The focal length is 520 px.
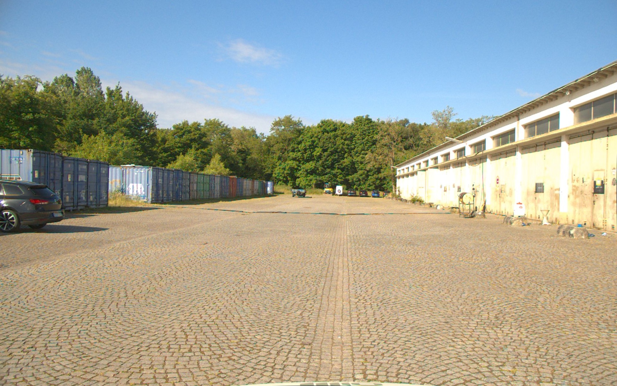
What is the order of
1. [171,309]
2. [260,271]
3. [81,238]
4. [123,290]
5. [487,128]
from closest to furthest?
[171,309]
[123,290]
[260,271]
[81,238]
[487,128]

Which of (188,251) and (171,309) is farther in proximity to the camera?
(188,251)

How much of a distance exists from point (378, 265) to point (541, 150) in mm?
18332

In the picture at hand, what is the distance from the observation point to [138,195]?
3718 centimetres

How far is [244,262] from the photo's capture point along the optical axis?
10.3 m

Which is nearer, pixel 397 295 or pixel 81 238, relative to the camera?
pixel 397 295

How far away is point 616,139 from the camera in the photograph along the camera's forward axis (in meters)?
18.5

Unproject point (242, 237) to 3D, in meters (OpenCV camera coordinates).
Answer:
(-2.08, 1.35, 15.27)

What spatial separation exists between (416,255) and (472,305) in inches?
200

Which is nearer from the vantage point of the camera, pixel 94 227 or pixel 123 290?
pixel 123 290

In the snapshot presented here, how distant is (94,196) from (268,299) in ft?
79.3

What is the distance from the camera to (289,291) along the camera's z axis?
7.75 meters

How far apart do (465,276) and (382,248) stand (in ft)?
14.9

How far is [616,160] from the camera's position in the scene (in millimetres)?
18381

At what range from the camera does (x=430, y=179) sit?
52.7 m

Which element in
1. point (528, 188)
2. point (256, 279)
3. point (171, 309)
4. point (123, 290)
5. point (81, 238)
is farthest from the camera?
point (528, 188)

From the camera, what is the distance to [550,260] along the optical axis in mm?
11169

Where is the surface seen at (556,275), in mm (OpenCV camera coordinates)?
(4362, 1462, 9312)

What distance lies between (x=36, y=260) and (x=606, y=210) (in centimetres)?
1849

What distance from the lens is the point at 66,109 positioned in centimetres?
7788

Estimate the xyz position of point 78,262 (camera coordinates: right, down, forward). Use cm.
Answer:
(-452, 134, 998)

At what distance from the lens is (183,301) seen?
6.66 m

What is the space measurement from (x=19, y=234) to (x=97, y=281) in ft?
27.4
